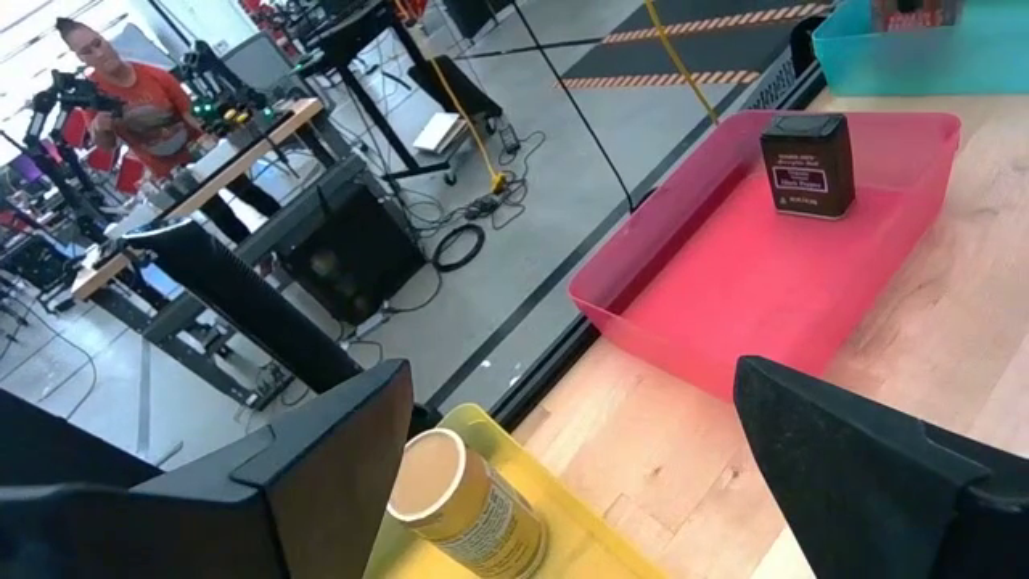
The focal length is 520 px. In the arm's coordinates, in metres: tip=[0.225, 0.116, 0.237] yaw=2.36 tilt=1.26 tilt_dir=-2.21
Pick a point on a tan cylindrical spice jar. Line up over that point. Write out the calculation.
Tan cylindrical spice jar: pixel (455, 500)
Where the gripper would land: below the picture
Offset right in the picture ≈ -0.119 m
Offset up in the picture ≈ 0.077 m
Picture right, in the arm's axes = (cos(yaw), sin(yaw)) = (cos(2.36), sin(2.36)) = (-0.710, 0.704)
Picture up, in the arm's axes = (-sin(yaw), cos(yaw)) = (-0.704, -0.710)
Move = offset right × picture right + offset up × picture up = -0.119 × (-0.710, 0.704) + 0.077 × (-0.704, -0.710) = (0.030, -0.138) m
New position = tip + move = (0.225, 0.116) + (0.030, -0.138) = (0.255, -0.022) m
Distance to move = √(0.030² + (-0.138)²) = 0.141 m
Lined up before the move (within 0.02 m)? 0.141 ≥ 0.02, so no
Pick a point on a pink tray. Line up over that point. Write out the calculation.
Pink tray: pixel (724, 280)
Where the gripper would land: below the picture
Offset right in the picture ≈ 0.070 m
Offset up in the picture ≈ 0.278 m
Picture right, in the arm's axes = (cos(yaw), sin(yaw)) = (cos(2.36), sin(2.36)) = (-0.710, 0.704)
Picture up, in the arm's axes = (-sin(yaw), cos(yaw)) = (-0.704, -0.710)
Move = offset right × picture right + offset up × picture up = 0.070 × (-0.710, 0.704) + 0.278 × (-0.704, -0.710) = (-0.245, -0.148) m
New position = tip + move = (0.225, 0.116) + (-0.245, -0.148) = (-0.020, -0.032) m
Distance to move = √((-0.245)² + (-0.148)²) = 0.286 m
Lined up before the move (within 0.02 m)? 0.286 ≥ 0.02, so no
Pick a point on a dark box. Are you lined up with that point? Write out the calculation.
Dark box: pixel (806, 139)
Where the gripper would land: below the picture
Offset right in the picture ≈ 0.160 m
Offset up in the picture ≈ 0.312 m
Picture right, in the arm's axes = (cos(yaw), sin(yaw)) = (cos(2.36), sin(2.36)) = (-0.710, 0.704)
Picture up, in the arm's axes = (-sin(yaw), cos(yaw)) = (-0.704, -0.710)
Move = offset right × picture right + offset up × picture up = 0.160 × (-0.710, 0.704) + 0.312 × (-0.704, -0.710) = (-0.333, -0.109) m
New position = tip + move = (0.225, 0.116) + (-0.333, -0.109) = (-0.108, 0.007) m
Distance to move = √((-0.333)² + (-0.109)²) = 0.350 m
Lined up (within 0.02 m)? 0.350 ≥ 0.02, so no
